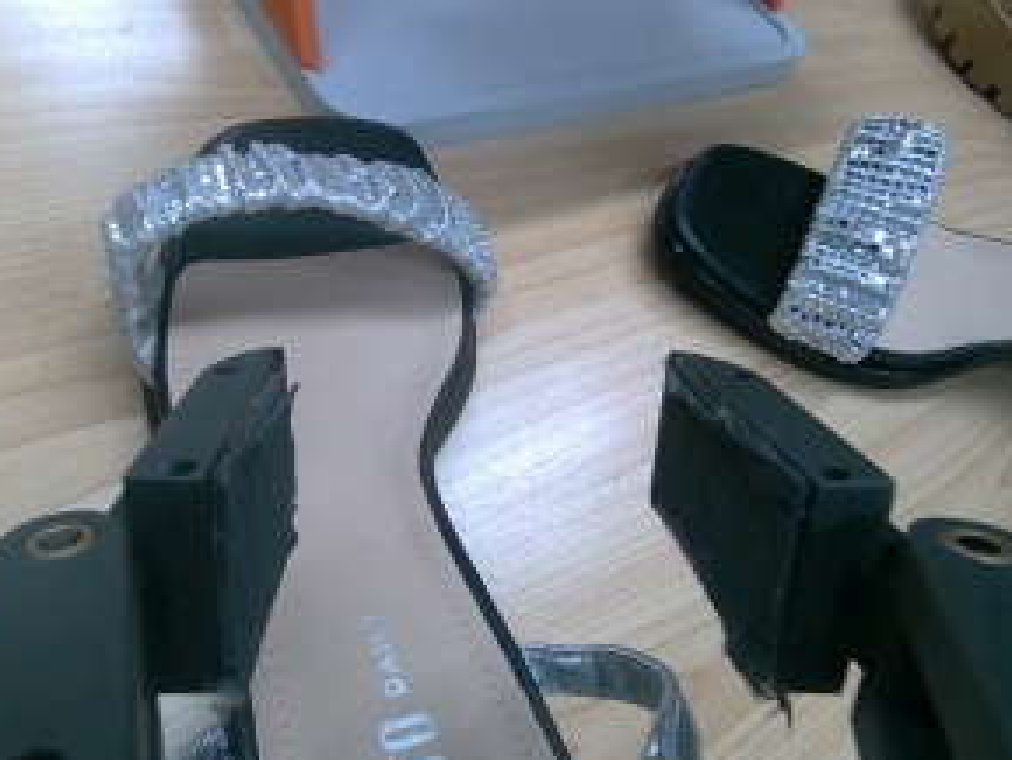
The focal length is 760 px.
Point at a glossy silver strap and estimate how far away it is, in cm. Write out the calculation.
Pixel: (877, 201)
Endpoints: (817, 214), (910, 253)
Span in the image = √((910 - 817)² + (253 - 214)²) = 101 px
Actual span ≈ 2.9 cm
Distance from the camera = focal length · actual span / span in the image = 760 · 2.9 / 101 = 21.8 cm
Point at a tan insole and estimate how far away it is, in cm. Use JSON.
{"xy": [404, 747], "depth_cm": 11.9}
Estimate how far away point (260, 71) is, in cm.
26.0
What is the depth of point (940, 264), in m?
0.269
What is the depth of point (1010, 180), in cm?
34.5
